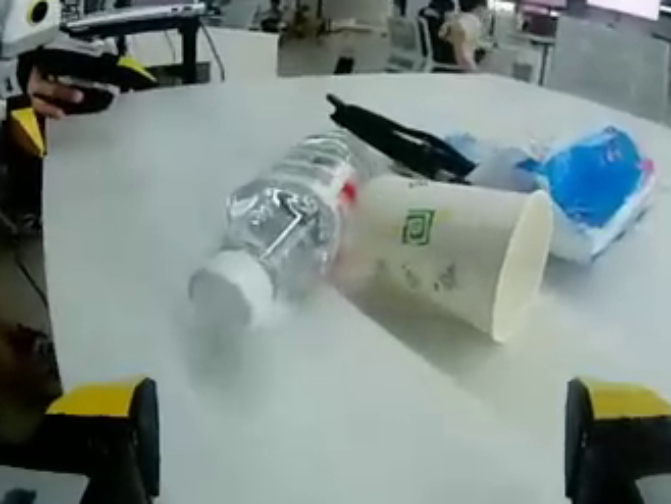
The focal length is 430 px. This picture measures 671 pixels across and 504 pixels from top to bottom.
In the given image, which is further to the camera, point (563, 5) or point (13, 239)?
point (563, 5)

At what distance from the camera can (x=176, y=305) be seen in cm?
21.1

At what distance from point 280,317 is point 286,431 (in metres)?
0.067

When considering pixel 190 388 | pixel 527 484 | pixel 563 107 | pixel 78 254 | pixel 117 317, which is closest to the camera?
pixel 527 484

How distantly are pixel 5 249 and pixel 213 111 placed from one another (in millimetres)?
1541

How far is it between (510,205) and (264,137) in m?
0.339

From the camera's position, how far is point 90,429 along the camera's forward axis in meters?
0.080

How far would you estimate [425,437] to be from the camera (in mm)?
152

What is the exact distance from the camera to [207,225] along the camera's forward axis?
28.3cm

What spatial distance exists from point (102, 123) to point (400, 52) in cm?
332.7

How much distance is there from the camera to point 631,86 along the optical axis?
3.837 feet

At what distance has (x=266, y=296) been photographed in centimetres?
17.6

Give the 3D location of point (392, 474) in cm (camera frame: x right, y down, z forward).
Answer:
(1.9, 7.9, 13.8)

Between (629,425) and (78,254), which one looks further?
(78,254)

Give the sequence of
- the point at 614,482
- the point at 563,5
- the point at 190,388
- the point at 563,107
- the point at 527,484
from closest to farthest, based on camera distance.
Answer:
the point at 614,482, the point at 527,484, the point at 190,388, the point at 563,107, the point at 563,5

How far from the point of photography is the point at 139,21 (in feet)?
1.943

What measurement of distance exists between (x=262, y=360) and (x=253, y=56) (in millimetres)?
2110

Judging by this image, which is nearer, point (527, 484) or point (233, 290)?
point (527, 484)

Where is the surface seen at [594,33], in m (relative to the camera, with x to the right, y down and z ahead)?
(0.918, -0.745, 1.186)

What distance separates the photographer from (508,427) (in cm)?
15.4

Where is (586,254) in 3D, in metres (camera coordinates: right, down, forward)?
(0.144, 0.005, 0.221)

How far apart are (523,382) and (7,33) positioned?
0.456 metres

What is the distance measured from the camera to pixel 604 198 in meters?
0.246
